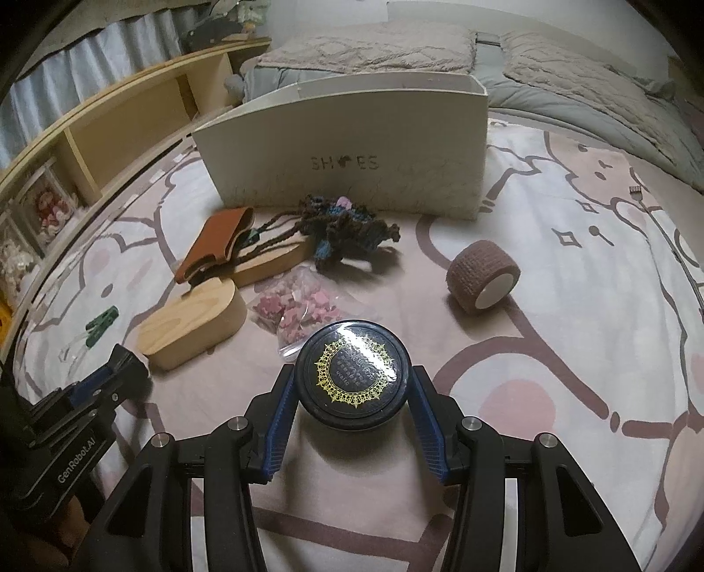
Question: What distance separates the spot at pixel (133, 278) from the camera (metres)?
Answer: Approximately 0.229 m.

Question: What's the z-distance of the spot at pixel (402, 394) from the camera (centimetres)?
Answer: Around 9.8 cm.

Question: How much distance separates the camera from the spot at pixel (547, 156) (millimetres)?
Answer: Looks like 303 mm.

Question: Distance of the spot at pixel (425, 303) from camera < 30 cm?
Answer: Yep

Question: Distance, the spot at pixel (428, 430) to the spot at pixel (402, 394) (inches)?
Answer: Around 0.8 in.

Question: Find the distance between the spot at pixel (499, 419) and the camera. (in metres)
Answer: 0.113 m.

